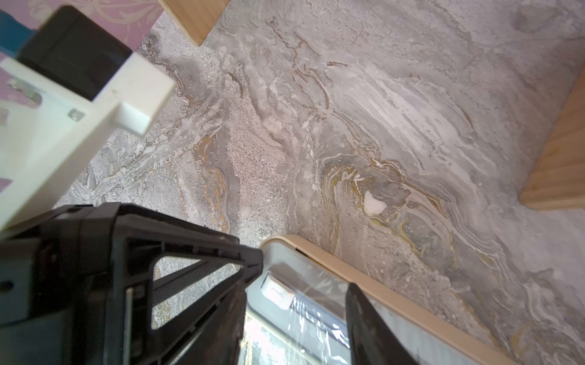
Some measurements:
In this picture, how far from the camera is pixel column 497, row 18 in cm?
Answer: The camera is 19.9cm from pixel column 497, row 18.
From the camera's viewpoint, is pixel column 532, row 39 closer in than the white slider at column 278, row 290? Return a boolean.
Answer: False
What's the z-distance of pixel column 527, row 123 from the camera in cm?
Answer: Roughly 17.6cm from the viewpoint.
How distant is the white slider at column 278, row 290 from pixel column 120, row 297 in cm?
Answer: It comes to 8.3cm.
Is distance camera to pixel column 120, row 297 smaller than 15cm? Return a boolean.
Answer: True
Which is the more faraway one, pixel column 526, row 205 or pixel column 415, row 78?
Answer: I think pixel column 415, row 78.
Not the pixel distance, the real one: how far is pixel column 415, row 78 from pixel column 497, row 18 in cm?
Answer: Around 9.4cm, point to point.
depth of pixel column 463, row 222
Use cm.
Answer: Its depth is about 17.2cm.
